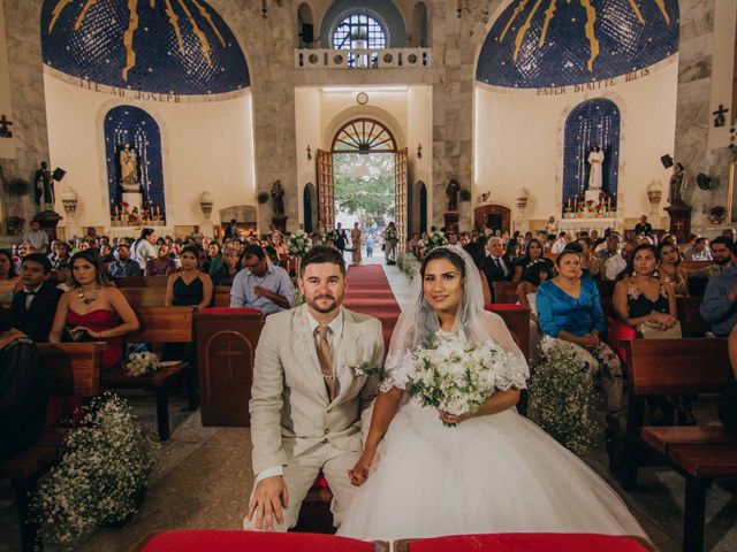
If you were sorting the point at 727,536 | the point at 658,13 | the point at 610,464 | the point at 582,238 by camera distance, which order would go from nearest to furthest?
the point at 727,536, the point at 610,464, the point at 582,238, the point at 658,13

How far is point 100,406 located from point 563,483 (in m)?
2.73

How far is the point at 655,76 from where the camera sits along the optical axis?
1591 cm

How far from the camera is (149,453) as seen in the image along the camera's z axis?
302 centimetres

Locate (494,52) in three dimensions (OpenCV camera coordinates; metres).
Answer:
(4.74, -8.42, 17.45)

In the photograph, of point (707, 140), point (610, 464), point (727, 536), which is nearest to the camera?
point (727, 536)

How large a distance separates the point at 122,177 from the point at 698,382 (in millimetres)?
18111

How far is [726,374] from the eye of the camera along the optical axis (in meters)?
3.01

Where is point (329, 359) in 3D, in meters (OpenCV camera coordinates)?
(-0.19, 0.42, 2.33)

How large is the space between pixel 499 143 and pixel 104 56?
1445 centimetres

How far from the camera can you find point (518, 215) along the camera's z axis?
18266 millimetres

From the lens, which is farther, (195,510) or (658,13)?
(658,13)

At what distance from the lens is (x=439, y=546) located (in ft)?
3.87

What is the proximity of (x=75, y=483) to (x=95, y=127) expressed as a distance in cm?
1667

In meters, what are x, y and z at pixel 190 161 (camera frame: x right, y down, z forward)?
(-6.79, -4.37, 17.72)

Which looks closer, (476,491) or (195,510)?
(476,491)

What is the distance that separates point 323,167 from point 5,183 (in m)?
11.3

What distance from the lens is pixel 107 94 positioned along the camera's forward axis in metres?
16.1

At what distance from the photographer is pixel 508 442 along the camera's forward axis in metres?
2.05

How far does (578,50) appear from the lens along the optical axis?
57.2 feet

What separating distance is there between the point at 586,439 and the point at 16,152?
13.9 m

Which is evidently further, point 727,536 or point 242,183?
point 242,183

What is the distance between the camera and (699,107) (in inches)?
480
